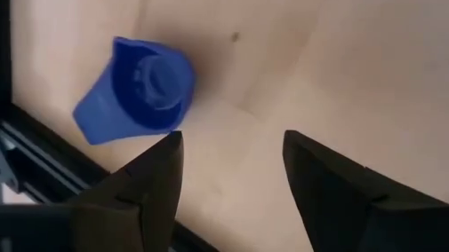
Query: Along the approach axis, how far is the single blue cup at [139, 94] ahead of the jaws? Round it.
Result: 7 cm forward.
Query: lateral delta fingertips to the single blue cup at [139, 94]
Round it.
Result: That's 6 cm to the left.
